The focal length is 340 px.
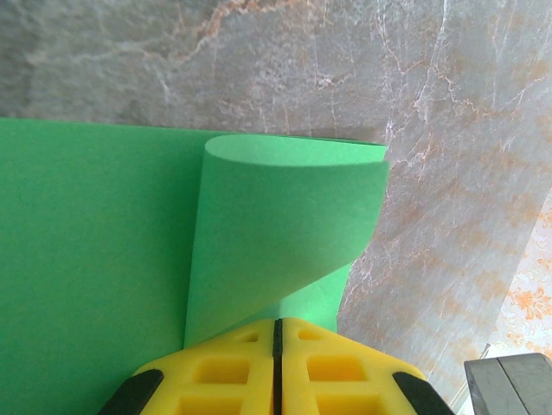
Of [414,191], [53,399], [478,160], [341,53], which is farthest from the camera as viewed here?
[478,160]

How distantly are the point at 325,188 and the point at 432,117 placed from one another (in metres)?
0.066

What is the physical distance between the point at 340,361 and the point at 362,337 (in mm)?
83

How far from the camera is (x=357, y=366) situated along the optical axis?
0.067 m

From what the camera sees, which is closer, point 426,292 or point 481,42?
point 481,42

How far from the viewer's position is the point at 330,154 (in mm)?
83

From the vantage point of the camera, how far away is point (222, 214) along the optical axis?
0.066 m

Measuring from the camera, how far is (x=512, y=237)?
374mm

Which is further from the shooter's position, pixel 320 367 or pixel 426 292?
pixel 426 292

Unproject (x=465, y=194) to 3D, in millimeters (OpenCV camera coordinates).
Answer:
(104, -7, 187)

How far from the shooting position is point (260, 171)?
0.224 ft

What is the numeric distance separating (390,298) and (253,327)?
0.306ft

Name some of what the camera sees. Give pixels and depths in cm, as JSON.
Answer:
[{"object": "flat paper", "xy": [86, 259], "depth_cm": 5.1}]

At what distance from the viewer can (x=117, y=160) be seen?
4.9 centimetres

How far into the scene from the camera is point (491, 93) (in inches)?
6.45

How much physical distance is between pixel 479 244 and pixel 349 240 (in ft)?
0.673

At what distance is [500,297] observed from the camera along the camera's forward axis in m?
0.484

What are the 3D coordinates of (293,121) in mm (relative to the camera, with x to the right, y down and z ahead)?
(4, -19, 74)
